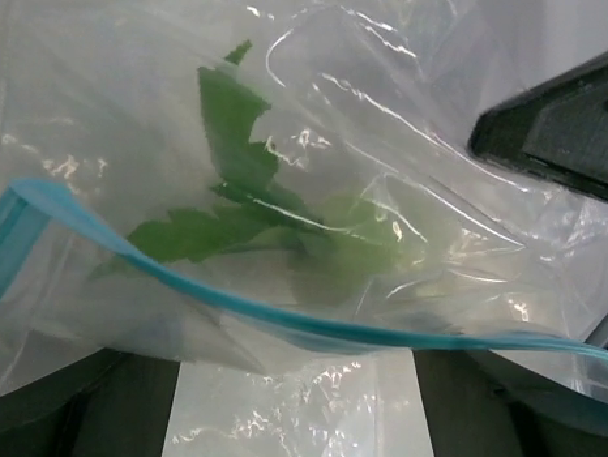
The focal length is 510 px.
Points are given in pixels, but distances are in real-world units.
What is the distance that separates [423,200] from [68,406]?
180 millimetres

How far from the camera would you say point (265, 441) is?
0.181 m

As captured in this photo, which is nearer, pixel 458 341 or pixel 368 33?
pixel 458 341

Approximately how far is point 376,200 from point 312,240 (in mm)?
39

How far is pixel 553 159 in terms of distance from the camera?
144mm

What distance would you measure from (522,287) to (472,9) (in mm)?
169

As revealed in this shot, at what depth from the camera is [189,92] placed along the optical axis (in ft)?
0.474

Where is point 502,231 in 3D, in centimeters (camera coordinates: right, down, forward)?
(11.2, 0.2, 28.6)

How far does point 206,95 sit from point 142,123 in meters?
0.022

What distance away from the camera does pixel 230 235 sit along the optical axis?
0.160 meters

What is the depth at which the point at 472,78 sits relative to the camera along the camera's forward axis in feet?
0.783

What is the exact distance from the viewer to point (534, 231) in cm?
31.1

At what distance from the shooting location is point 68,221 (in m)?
0.123

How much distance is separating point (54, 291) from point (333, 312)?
105 mm

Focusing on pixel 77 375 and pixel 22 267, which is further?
pixel 22 267

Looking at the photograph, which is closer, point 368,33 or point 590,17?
point 368,33

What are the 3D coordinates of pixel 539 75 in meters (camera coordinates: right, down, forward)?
(0.128, -0.083, 0.279)

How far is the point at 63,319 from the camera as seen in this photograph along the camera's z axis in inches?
5.01

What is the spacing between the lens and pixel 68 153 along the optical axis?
12.6 centimetres

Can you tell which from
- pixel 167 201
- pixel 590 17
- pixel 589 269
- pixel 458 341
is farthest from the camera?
pixel 589 269

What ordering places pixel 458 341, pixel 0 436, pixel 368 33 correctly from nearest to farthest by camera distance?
pixel 0 436
pixel 458 341
pixel 368 33

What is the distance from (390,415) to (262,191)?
132mm

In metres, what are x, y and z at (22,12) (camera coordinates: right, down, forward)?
(-0.064, -0.049, 0.118)
